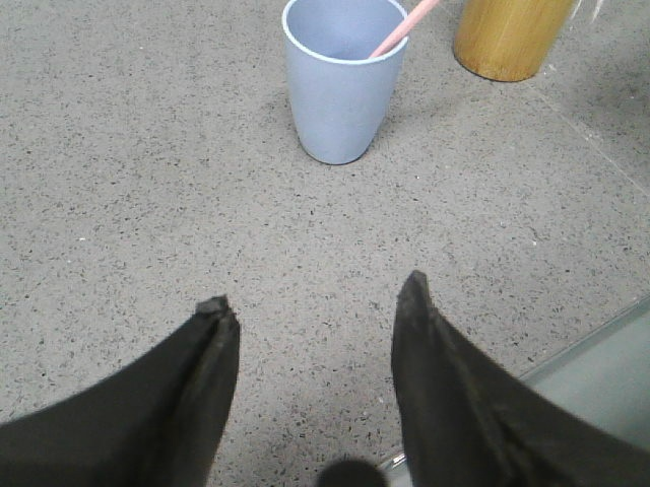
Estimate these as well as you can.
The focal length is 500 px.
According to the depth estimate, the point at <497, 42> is sixteen inches from the camera.
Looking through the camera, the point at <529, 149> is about sixteen inches away.
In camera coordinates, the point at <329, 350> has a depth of twelve inches.
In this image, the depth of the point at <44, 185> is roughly fourteen inches.
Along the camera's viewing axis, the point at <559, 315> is thirteen inches out.
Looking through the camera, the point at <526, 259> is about thirteen inches away.
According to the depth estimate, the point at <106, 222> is thirteen inches from the camera.
